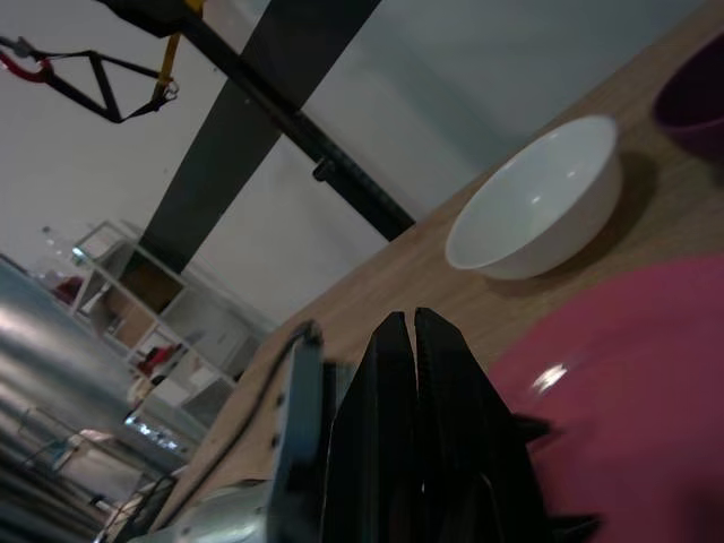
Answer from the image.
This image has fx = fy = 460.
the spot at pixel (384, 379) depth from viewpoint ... 7.5 cm
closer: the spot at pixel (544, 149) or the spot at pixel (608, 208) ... the spot at pixel (608, 208)
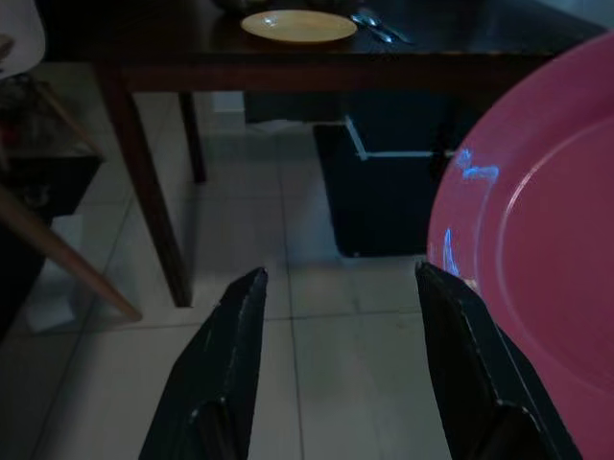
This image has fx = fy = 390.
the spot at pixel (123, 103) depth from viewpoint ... 70.4 cm
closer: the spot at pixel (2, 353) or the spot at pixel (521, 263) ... the spot at pixel (521, 263)
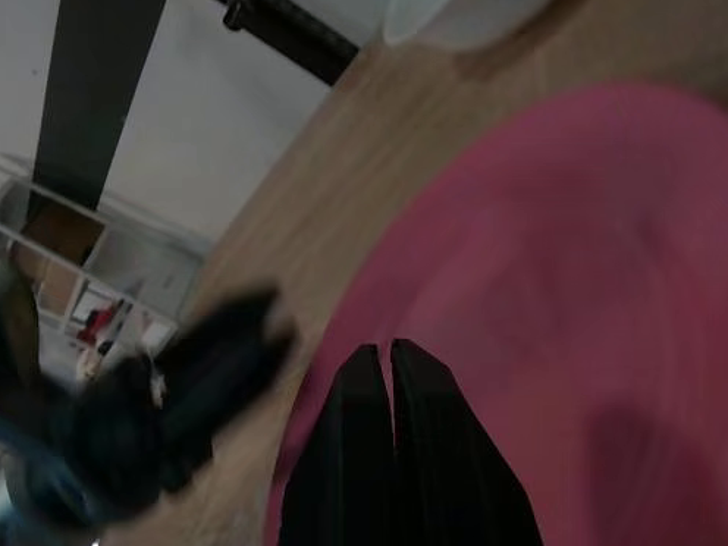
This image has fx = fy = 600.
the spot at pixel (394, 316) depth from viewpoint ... 26.4 cm
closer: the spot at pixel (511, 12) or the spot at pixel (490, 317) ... the spot at pixel (490, 317)
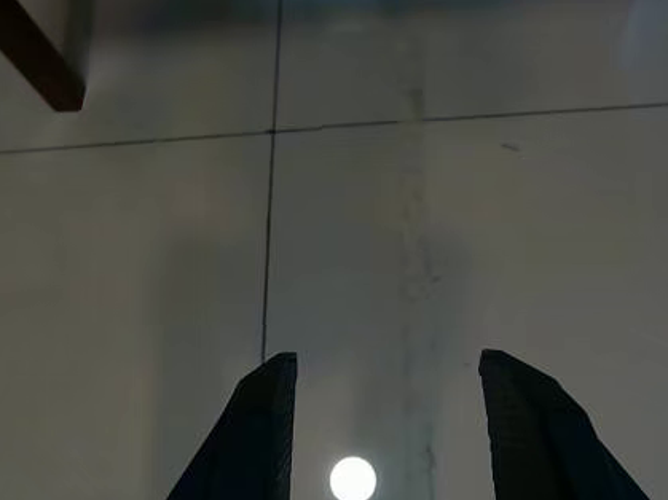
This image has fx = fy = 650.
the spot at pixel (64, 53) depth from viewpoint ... 95.1 cm
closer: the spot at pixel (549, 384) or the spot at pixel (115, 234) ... the spot at pixel (549, 384)
